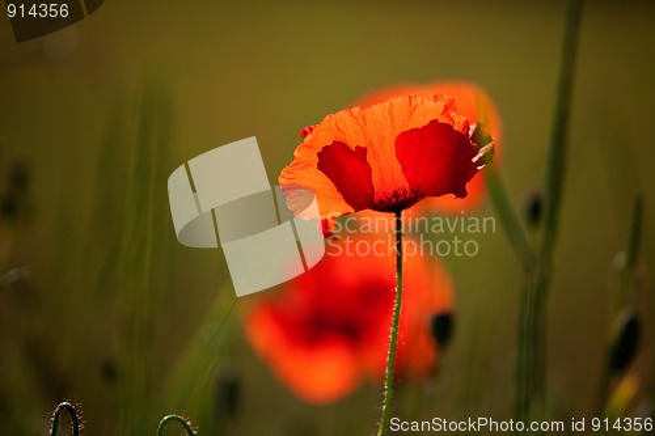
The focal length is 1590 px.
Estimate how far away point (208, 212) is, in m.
0.57
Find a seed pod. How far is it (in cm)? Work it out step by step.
Location: (625, 339)
Edge pixels: (617, 371), (632, 308)
Apparent span = √((632 - 617)² + (371 - 308)²) = 65 px
Real span ≈ 1.9 cm
Distance = focal length · real span / apparent span = 1590 · 1.9 / 65 = 46.5 cm
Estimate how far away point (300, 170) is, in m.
0.39
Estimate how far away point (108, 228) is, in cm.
58.1
